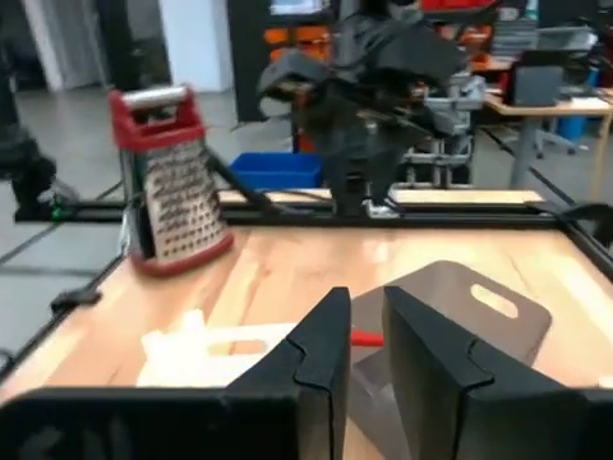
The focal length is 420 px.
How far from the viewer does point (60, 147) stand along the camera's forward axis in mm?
4162

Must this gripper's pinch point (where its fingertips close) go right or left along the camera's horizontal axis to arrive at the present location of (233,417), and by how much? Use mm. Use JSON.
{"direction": "left", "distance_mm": 22}

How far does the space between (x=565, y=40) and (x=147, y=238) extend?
14.519 feet

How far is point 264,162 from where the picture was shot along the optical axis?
2.795 metres

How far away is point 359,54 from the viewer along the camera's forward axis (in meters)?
0.337

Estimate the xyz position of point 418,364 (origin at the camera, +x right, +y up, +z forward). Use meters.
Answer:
(0.021, -0.025, 0.076)

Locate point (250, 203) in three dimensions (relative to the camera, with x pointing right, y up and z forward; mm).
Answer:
(-100, 47, 761)

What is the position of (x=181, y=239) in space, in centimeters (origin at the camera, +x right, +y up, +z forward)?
(-18.2, -1.4, 61.5)

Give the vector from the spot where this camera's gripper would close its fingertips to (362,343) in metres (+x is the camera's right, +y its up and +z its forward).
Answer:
(0.034, -0.080, 0.254)

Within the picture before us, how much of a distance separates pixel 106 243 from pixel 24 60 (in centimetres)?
450.7

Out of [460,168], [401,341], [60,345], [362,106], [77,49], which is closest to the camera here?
[401,341]

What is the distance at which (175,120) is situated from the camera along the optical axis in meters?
0.609

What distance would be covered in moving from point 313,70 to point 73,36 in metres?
6.560

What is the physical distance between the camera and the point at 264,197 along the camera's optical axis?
2.501 ft

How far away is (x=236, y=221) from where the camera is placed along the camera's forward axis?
2.526ft

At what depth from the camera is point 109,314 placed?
1.792 feet

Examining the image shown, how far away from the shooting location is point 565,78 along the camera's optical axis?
2323 millimetres

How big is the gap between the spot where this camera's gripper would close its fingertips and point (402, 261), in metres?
0.543

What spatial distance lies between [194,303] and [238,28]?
4370 millimetres

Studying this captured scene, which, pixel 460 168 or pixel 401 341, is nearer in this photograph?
pixel 401 341

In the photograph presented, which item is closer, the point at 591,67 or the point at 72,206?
the point at 72,206

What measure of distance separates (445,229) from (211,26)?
5.675m

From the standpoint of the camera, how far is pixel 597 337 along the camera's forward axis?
45.7 cm

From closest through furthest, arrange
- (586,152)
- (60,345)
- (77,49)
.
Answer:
(60,345), (586,152), (77,49)

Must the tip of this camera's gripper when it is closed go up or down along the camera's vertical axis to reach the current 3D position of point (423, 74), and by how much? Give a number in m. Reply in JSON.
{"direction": "up", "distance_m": 0.137}

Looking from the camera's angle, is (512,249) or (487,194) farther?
(487,194)

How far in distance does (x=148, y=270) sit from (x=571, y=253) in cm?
64.6
